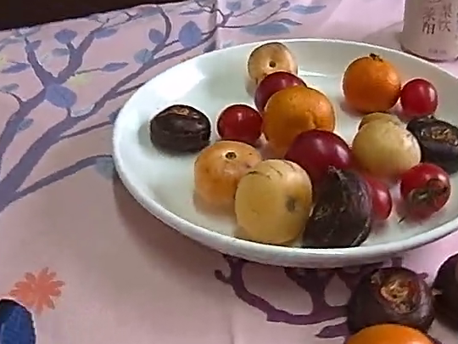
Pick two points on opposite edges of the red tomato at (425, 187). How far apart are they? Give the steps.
True size ≈ 3.0 cm
Endpoints: (425, 163), (425, 218)
Apparent size = 218 - 163 = 55 px
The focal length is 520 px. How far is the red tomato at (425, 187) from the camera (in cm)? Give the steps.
Distance = focal length × true size / apparent size = 520 × 3.0 / 55 = 28.4 cm
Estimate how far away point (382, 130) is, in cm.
29.5
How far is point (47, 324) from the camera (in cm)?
24.2
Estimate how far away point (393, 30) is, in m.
0.53
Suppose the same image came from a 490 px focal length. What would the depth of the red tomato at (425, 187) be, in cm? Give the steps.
Distance = focal length × true size / apparent size = 490 × 3.0 / 55 = 26.7 cm
